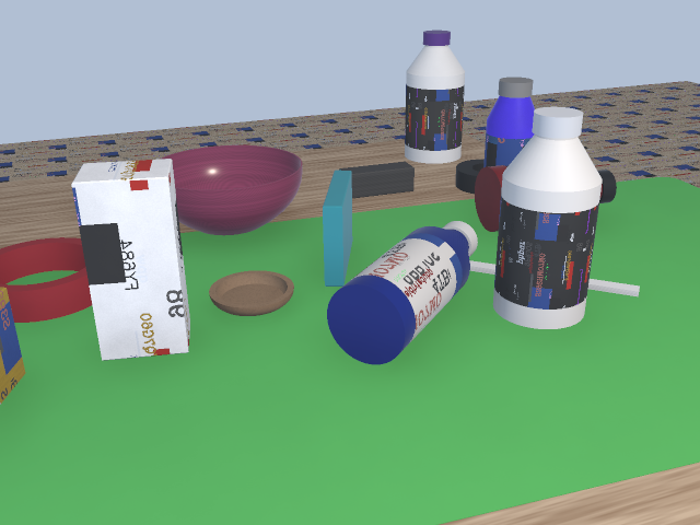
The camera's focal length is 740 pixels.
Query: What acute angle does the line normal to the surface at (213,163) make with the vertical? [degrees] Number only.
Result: 74
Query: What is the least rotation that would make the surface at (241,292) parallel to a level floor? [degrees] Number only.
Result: 0
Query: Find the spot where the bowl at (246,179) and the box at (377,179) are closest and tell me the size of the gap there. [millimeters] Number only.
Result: 58
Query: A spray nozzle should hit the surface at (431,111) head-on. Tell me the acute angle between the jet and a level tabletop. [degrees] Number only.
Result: 0
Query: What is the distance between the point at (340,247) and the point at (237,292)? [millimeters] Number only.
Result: 82
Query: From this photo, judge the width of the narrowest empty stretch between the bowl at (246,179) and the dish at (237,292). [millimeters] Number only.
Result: 71
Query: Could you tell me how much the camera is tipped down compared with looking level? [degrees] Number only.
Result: 24
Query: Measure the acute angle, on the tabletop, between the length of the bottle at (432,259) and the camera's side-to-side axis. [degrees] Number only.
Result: 61
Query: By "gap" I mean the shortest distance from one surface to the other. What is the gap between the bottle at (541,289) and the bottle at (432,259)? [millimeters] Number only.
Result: 17
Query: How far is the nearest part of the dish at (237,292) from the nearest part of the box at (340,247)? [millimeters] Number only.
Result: 25
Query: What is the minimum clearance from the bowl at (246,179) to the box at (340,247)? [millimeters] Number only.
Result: 41
